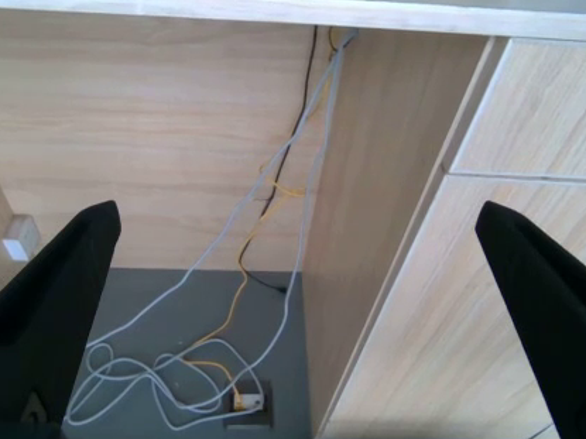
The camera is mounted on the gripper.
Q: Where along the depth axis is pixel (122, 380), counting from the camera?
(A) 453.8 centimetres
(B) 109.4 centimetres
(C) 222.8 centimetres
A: (B)
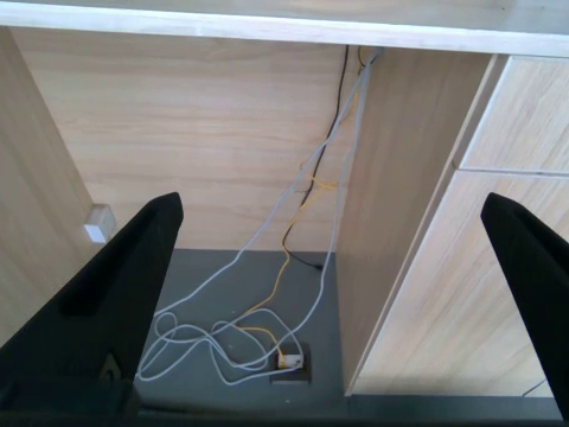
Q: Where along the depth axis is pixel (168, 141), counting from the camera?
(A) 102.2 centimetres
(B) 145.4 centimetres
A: (A)
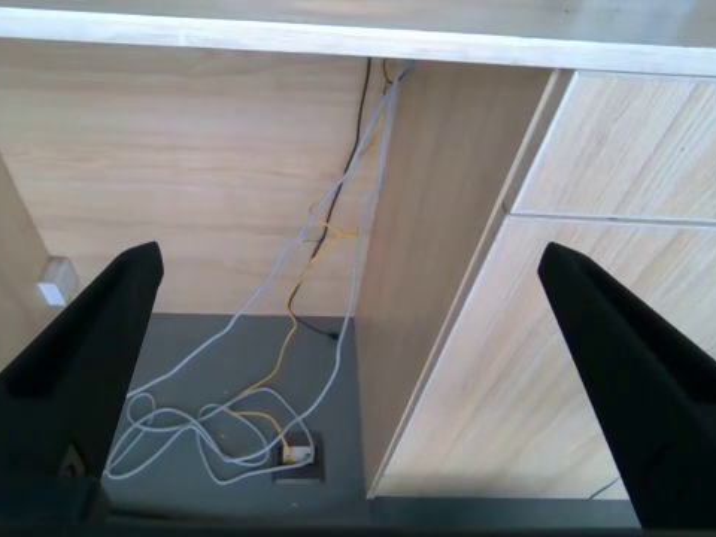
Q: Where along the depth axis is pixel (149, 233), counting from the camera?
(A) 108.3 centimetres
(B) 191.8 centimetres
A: (A)
